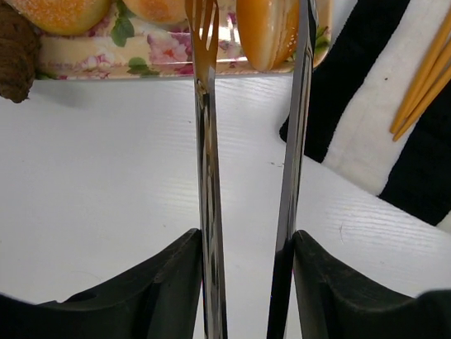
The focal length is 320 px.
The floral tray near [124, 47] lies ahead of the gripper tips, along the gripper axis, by 182 millimetres.
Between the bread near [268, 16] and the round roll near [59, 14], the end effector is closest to the bread.
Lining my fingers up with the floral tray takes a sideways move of 107 millimetres left.
